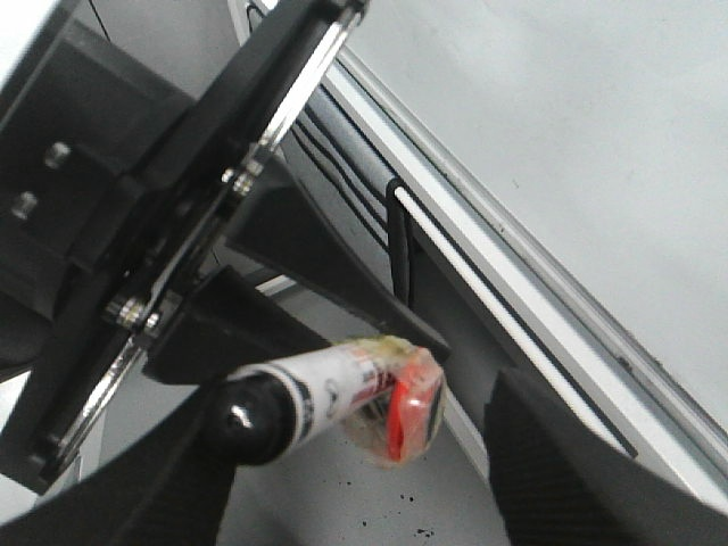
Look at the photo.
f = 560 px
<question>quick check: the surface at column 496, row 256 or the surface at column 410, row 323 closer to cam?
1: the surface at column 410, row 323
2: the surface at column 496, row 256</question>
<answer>1</answer>
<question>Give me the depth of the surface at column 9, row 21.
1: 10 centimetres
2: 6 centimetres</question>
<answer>1</answer>
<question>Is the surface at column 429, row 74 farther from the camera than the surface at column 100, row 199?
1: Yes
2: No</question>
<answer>1</answer>
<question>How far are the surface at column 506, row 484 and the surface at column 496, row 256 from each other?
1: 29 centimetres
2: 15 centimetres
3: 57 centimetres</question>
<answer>1</answer>
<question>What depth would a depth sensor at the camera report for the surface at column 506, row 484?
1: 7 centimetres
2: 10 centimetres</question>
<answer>2</answer>
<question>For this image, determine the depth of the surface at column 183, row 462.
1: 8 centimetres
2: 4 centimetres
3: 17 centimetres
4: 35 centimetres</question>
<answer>1</answer>
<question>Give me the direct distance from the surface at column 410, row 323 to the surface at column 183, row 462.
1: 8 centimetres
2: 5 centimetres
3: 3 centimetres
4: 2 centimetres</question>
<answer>1</answer>
